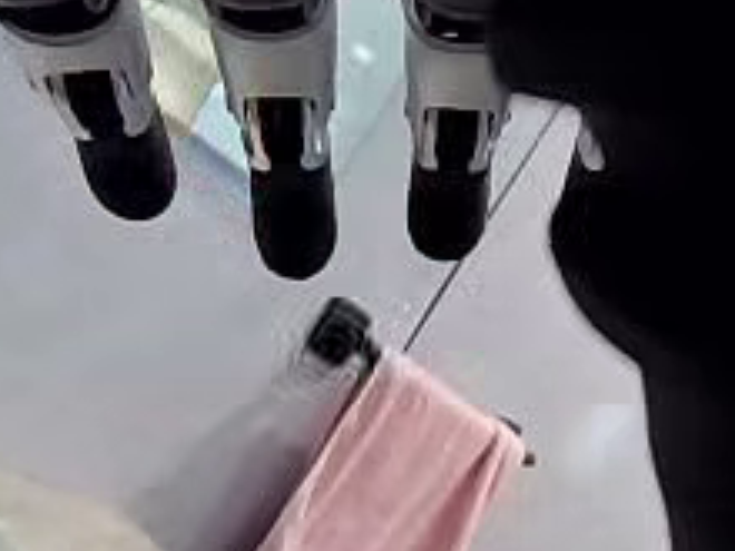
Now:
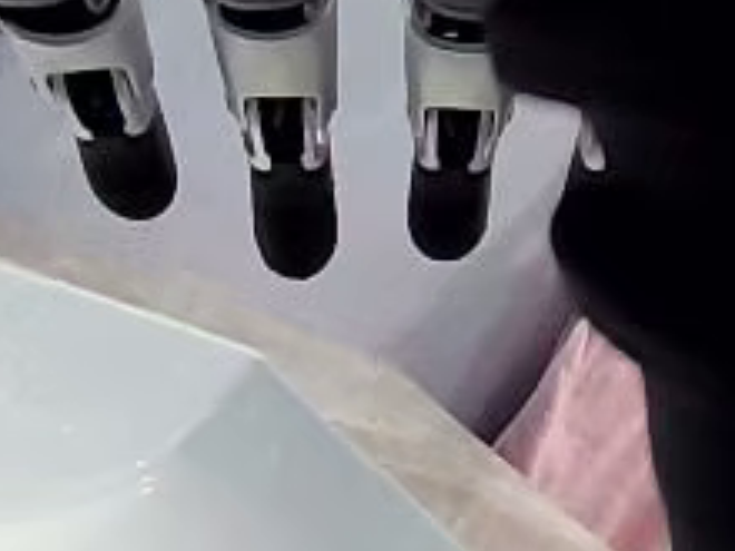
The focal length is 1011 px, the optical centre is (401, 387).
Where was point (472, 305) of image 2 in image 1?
[209, 463]
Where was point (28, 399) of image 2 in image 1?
out of view
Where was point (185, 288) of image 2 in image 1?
out of view
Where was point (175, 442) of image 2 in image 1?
out of view
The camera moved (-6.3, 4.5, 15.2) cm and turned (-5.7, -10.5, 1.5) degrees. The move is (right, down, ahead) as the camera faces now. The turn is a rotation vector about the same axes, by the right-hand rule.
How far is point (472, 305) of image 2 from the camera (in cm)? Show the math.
Match in image 1: (209, 463)
Lens distortion: small
With the camera's turn undone = (209, 463) rotated by (5.7, 10.5, -1.5) degrees = (398, 364)
Disparity in x = 398 - 472 = -74 px
Pixels from centre = 398 - 401 = -3 px
Depth = (focal length * move right - pixels from centre * move ahead) / disparity = (1011 * (-6.3) - (-3) * 15.2) / (-74) = (-6369.3 - (-45.6)) / (-74) = -6323.7 / (-74) = 85.5 cm
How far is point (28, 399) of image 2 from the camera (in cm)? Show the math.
Match in image 1: out of view, so can't triangulate
Depth by eye: about 50.2 cm
